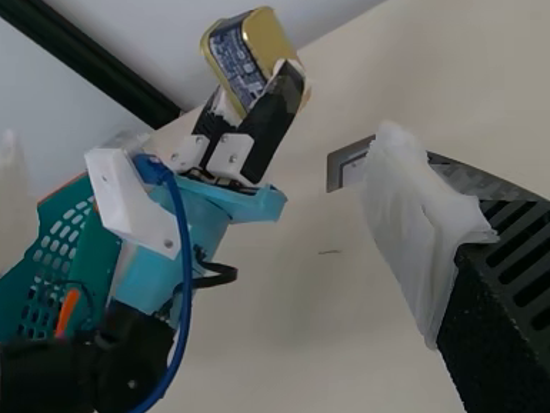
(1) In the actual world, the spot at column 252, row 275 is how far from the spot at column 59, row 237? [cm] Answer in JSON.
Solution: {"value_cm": 53.9}
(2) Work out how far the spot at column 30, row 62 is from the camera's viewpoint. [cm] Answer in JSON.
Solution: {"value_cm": 88.4}
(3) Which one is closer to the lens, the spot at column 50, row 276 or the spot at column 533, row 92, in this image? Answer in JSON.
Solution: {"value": "spot at column 533, row 92"}
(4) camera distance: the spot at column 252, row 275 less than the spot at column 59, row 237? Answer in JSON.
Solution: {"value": true}
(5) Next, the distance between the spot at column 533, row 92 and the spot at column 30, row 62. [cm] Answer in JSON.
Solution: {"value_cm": 75.2}
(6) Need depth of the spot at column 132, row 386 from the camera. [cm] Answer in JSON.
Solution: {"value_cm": 37.1}
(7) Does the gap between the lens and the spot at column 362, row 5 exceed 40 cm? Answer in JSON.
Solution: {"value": true}
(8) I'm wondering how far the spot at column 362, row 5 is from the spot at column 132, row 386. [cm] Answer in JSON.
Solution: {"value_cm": 56.7}
